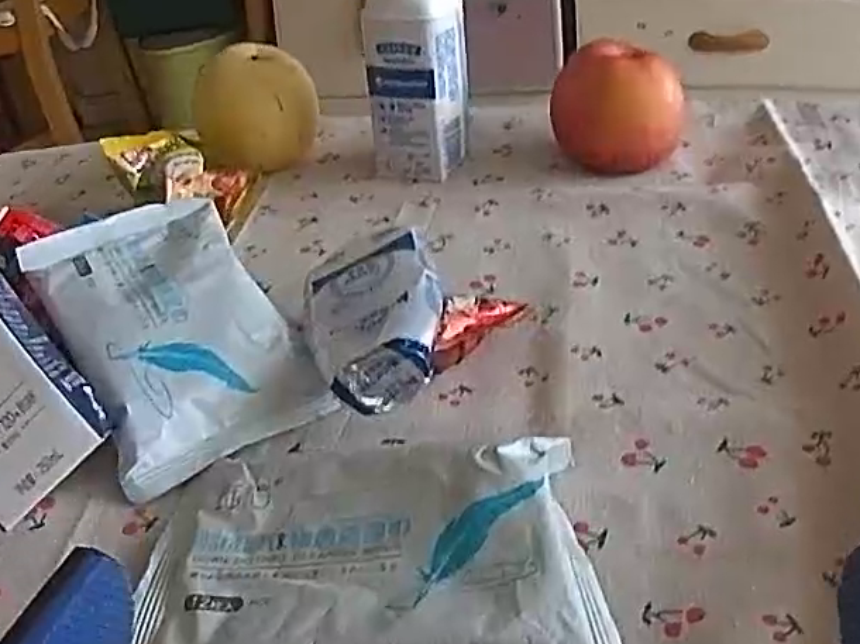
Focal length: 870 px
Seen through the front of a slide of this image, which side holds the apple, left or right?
right
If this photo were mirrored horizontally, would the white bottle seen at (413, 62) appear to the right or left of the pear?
left
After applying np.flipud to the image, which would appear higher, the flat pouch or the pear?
the flat pouch
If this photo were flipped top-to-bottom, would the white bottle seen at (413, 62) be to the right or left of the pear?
right
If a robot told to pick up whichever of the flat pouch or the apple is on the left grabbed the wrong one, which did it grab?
the apple
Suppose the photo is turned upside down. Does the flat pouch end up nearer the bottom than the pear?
no
